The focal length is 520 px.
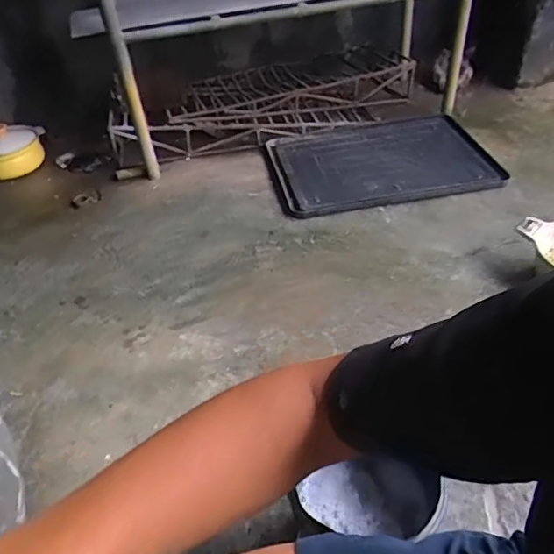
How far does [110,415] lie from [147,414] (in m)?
0.079

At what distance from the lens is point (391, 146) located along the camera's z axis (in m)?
1.889

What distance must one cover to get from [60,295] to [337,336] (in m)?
0.745

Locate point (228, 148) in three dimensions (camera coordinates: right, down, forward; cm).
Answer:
(-18.1, -47.8, 193.9)

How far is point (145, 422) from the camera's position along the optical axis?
110.4 centimetres

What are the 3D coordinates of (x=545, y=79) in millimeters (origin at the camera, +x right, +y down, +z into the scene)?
(1184, -871, 2299)

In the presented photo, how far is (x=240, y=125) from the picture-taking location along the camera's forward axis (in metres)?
1.936

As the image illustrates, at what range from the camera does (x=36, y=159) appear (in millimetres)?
1959

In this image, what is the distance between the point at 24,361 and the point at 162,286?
381 millimetres

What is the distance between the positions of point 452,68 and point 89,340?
6.122 feet

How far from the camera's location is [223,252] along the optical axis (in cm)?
149.9

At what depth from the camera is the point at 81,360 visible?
4.025ft

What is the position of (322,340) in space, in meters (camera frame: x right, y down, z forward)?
(0.108, 0.152, 1.245)

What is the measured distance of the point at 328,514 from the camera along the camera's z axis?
812mm

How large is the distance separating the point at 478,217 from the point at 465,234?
10.7 cm

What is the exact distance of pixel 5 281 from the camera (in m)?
1.466

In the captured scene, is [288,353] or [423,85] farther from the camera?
[423,85]

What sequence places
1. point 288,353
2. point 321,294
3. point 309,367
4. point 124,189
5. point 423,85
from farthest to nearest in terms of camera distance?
1. point 423,85
2. point 124,189
3. point 321,294
4. point 288,353
5. point 309,367

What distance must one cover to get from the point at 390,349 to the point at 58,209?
63.52 inches

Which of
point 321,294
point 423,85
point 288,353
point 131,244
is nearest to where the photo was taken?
point 288,353

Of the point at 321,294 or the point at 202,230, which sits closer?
the point at 321,294

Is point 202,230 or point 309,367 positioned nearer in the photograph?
point 309,367

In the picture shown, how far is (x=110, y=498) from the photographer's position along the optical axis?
0.965 ft
